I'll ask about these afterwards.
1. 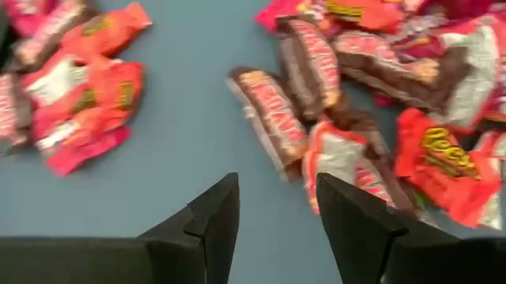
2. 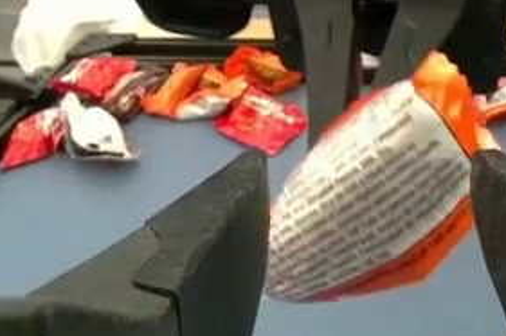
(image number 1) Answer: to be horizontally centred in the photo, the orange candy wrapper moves right.
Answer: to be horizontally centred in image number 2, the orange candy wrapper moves left.
